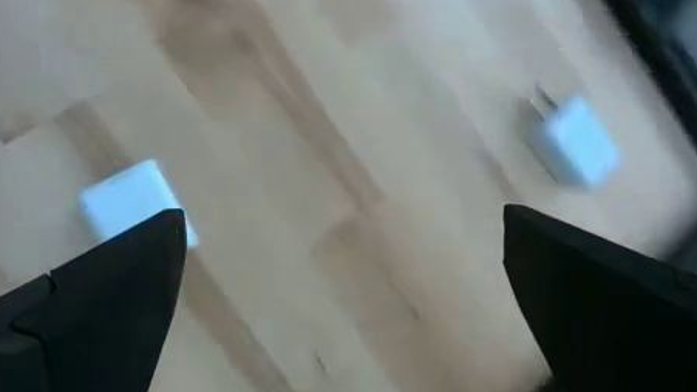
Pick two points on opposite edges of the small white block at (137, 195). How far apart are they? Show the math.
True span ~ 3.7 cm
Endpoints: (87, 219), (166, 182)
Span in pixels = sqrt((166 - 87)**2 + (219 - 182)**2) = 87 px
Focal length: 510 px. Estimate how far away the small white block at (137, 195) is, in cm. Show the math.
Depth = focal length * true span / span in pixels = 510 * 3.7 / 87 = 21.7 cm
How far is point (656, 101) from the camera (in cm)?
34.8
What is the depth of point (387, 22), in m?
0.30
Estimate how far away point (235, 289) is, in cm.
25.8
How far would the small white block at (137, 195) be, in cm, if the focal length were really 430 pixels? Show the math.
Depth = focal length * true span / span in pixels = 430 * 3.7 / 87 = 18.3 cm
